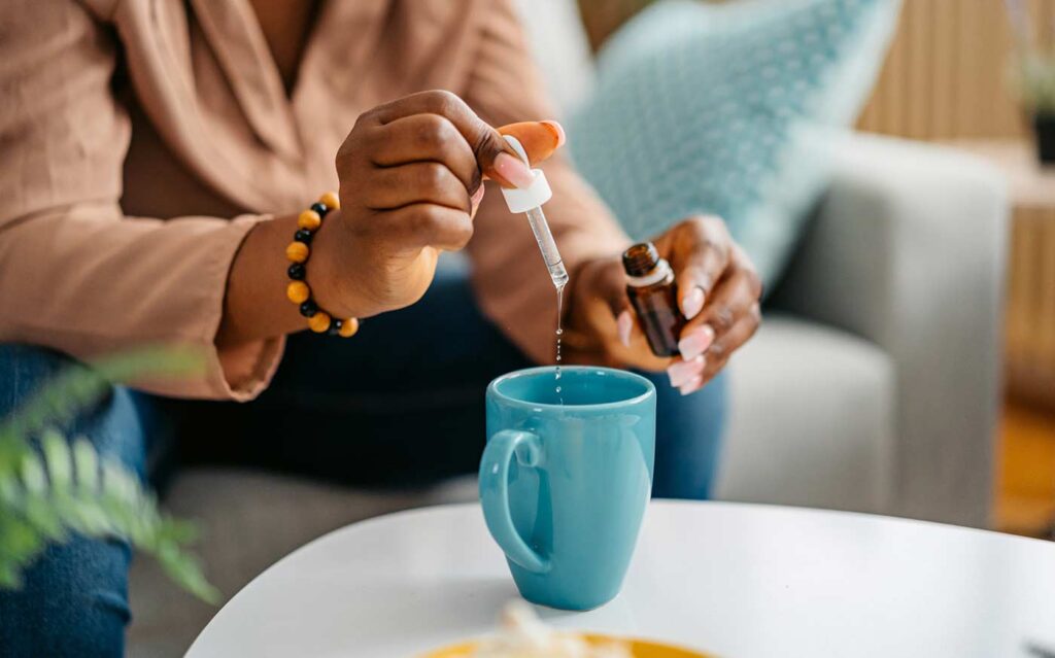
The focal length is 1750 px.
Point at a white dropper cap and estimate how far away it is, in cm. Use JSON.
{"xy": [526, 193], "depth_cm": 85.5}
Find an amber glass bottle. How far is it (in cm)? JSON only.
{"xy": [653, 298], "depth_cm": 96.0}
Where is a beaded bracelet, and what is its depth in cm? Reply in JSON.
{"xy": [302, 270], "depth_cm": 95.8}
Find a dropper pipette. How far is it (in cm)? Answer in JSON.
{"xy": [536, 215], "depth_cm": 89.1}
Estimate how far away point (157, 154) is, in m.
1.194
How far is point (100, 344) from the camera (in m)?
1.025
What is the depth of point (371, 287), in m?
0.923
